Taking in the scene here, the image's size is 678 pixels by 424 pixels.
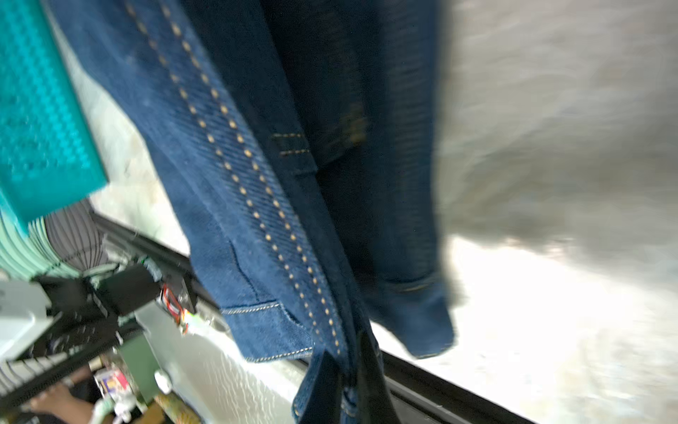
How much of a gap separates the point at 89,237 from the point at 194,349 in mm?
388

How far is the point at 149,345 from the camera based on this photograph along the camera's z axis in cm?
65.9

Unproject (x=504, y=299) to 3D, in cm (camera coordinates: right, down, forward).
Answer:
(8.4, 4.2, 12.2)

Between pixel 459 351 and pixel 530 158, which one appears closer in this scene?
pixel 530 158

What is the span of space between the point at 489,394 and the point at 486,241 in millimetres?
95

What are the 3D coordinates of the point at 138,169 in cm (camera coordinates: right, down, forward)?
(-26.2, -5.0, 30.7)

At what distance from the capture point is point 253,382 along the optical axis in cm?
33.0

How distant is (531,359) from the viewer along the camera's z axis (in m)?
0.125

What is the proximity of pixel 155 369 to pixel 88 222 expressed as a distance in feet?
1.392

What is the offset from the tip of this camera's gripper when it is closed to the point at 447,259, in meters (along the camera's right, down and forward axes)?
(0.058, -0.026, 0.035)

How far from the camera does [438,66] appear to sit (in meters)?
0.102

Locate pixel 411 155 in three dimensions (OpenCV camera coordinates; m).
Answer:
(0.034, -0.024, 0.112)

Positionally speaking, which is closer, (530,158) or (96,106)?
(530,158)

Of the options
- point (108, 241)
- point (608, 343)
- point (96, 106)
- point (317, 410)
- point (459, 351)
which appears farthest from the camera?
point (108, 241)

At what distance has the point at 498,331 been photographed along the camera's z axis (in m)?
0.129

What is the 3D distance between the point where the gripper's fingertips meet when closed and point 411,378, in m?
0.111

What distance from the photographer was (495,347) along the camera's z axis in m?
0.132

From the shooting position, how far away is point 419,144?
111 millimetres

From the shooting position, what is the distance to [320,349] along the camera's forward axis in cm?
7.9

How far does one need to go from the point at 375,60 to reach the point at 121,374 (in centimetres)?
99.3

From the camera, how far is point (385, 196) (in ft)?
0.391

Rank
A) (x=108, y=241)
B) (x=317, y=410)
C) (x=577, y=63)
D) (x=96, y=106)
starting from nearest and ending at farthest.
(x=317, y=410) → (x=577, y=63) → (x=96, y=106) → (x=108, y=241)

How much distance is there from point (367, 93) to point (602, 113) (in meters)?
0.087

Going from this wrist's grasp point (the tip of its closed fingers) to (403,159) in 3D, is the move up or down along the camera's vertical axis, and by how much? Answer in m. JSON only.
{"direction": "up", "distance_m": 0.073}

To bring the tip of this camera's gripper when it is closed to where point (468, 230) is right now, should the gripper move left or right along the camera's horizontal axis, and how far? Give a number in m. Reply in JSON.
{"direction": "right", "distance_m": 0.064}

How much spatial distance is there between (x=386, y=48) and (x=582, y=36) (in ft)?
0.218
